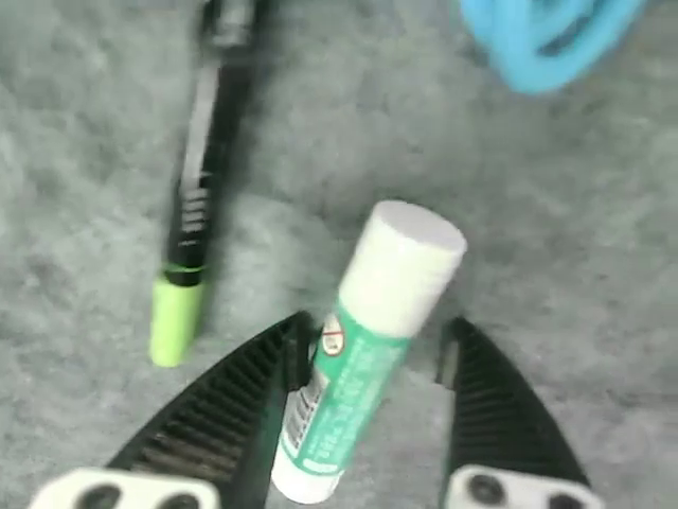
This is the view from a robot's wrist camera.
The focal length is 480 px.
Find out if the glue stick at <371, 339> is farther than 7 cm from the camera yes
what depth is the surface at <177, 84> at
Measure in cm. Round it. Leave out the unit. 9
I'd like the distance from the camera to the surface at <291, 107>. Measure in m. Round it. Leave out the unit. 0.09
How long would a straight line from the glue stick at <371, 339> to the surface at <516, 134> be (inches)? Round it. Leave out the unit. 2
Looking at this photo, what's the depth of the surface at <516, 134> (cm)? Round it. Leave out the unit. 9
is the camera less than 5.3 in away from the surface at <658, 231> yes
